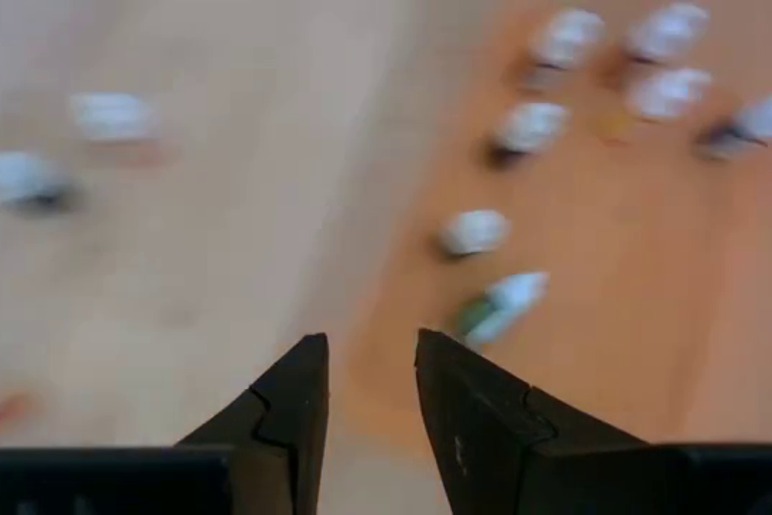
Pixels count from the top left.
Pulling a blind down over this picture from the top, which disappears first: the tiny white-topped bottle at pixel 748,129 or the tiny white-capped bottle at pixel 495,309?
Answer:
the tiny white-topped bottle
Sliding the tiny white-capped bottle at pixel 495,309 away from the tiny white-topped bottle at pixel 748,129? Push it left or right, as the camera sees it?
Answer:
left
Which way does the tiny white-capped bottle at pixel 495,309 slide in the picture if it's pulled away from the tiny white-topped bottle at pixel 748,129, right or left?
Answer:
left
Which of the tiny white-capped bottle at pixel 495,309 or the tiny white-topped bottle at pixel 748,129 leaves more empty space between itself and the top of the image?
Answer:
the tiny white-capped bottle
